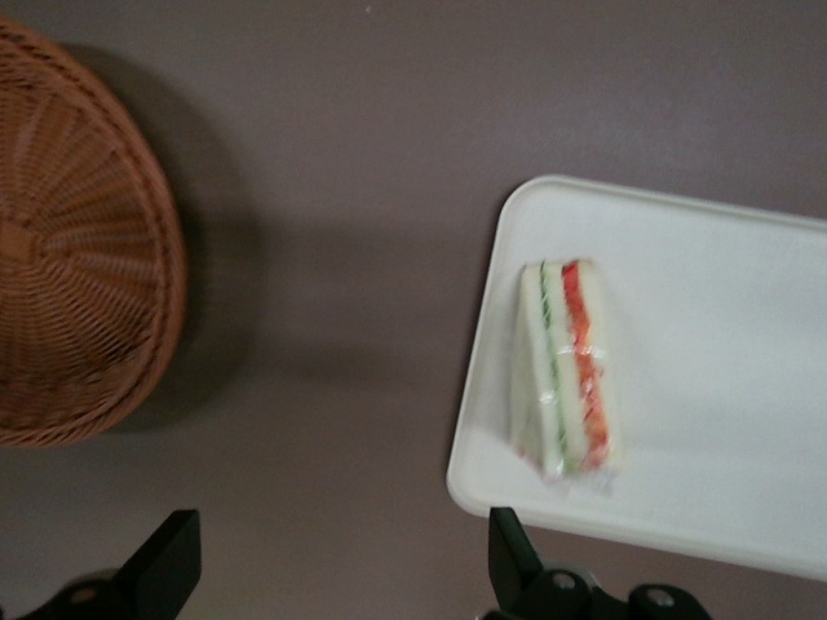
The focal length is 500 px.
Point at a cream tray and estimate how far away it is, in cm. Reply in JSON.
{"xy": [724, 386], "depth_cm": 36.9}
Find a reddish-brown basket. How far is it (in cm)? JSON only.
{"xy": [78, 258], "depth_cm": 36.9}
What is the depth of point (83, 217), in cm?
36.0
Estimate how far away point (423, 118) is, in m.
0.34
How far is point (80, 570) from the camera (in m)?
0.47
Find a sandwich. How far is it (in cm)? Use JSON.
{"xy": [570, 368], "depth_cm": 31.0}
